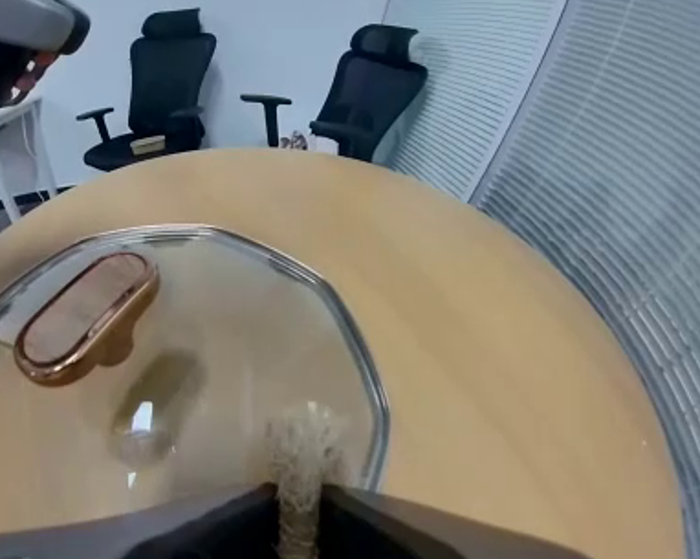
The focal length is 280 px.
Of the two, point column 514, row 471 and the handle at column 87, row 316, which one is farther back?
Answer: I'd go with point column 514, row 471.
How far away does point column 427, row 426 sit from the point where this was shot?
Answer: That's 170 millimetres.
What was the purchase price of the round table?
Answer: The price cannot be determined from the photo.
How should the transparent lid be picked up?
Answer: Grasp its handle firmly and lift gently.
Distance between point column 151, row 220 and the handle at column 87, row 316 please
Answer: It comes to 209 millimetres.
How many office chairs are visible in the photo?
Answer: Two office chairs.
